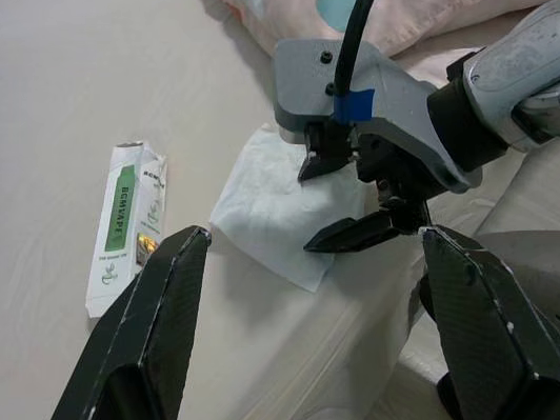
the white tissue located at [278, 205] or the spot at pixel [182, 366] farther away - The white tissue located at [278, 205]
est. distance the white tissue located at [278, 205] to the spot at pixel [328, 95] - 13.7 cm
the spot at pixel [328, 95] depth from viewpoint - 19.5 cm
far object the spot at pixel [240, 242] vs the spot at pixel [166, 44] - The spot at pixel [166, 44]
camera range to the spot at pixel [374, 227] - 25.6 cm
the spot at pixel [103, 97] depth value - 43.2 cm
